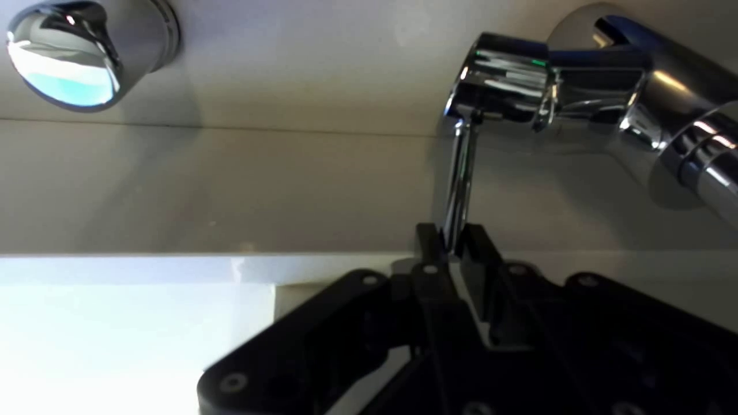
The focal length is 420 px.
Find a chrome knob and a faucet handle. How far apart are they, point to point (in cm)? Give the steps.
Chrome knob: pixel (66, 63), depth ≈ 16.1 cm
Faucet handle: pixel (459, 179), depth ≈ 16.8 cm
Difference across the image ≈ 15.7 cm
Depth difference = 16.8 − 16.1 = 0.7 cm
Distance = √(difference across the image² + depth difference²) = √(15.7² + 0.7²) = 15.7 cm
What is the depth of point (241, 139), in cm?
24.0
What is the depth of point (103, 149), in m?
0.222
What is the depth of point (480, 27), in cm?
22.6
